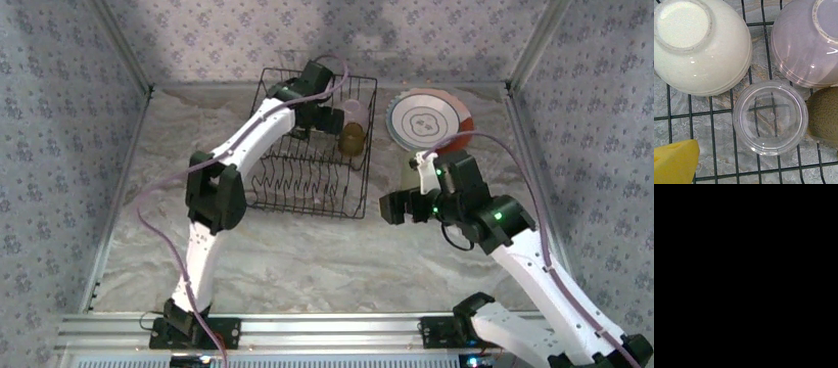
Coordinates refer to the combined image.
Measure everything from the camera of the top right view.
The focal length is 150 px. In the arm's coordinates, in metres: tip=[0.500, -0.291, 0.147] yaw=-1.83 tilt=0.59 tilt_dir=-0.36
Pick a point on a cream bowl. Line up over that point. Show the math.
Cream bowl: pixel (698, 45)
Spot straight below the gripper: (766, 141)
Error right in the picture ≈ -0.057 m
Error up in the picture ≈ 0.078 m
Picture right, in the arm's axes = (cos(yaw), sin(yaw)) = (cos(-1.83), sin(-1.83)) = (-0.256, -0.967)
Picture up, in the arm's axes = (-sin(yaw), cos(yaw)) = (0.967, -0.256)
Move = error right × picture right + error up × picture up = -0.057 × (-0.256, -0.967) + 0.078 × (0.967, -0.256) = (0.090, 0.035) m
Target = tip + move = (0.500, -0.291) + (0.090, 0.035) = (0.590, -0.256) m
Length of the move = √(0.090² + 0.035²) = 0.097 m
Lined up already (within 0.02 m)? 0.097 ≥ 0.02, so no
